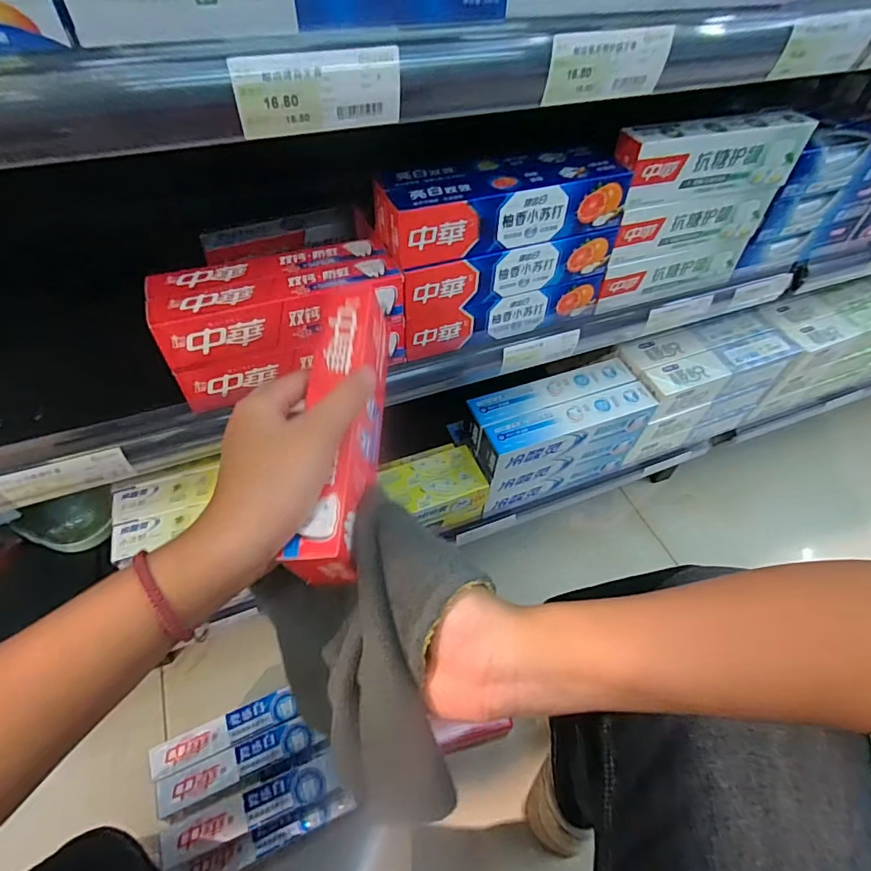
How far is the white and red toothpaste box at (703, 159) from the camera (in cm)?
45.0
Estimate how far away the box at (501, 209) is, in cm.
41.3
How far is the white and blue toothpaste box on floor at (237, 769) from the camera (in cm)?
52.8
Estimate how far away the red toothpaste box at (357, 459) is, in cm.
30.2
